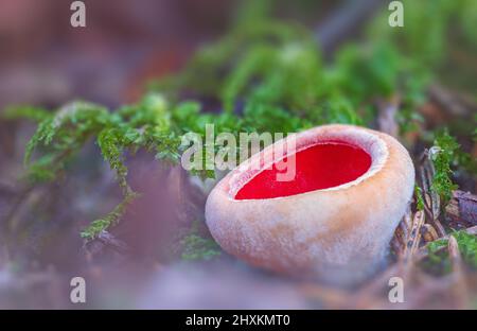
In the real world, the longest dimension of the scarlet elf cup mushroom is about 1 inch.
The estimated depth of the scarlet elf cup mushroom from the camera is 4 inches.
